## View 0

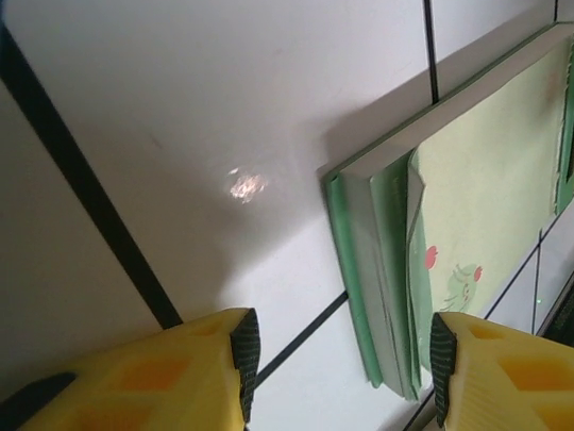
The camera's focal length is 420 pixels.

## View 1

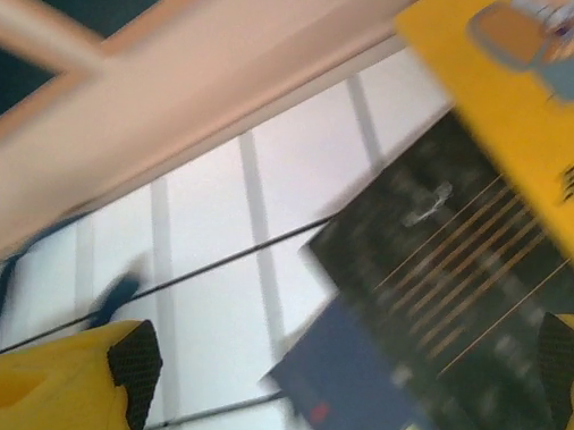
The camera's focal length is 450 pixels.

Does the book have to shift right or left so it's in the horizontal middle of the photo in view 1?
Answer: left
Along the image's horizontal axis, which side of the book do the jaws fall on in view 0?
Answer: left
